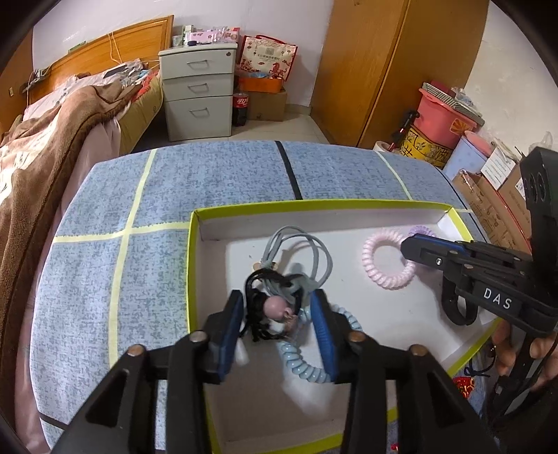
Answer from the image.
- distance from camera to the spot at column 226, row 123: 1.088 m
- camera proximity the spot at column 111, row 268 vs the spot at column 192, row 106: the spot at column 111, row 268
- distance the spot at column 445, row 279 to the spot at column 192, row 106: 1.248 m
